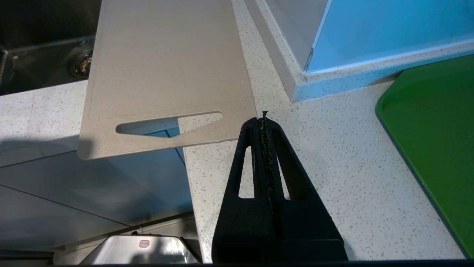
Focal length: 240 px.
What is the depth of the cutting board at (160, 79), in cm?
37.4
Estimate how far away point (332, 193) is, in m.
0.284
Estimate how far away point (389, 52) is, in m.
0.330
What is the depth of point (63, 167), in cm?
41.0
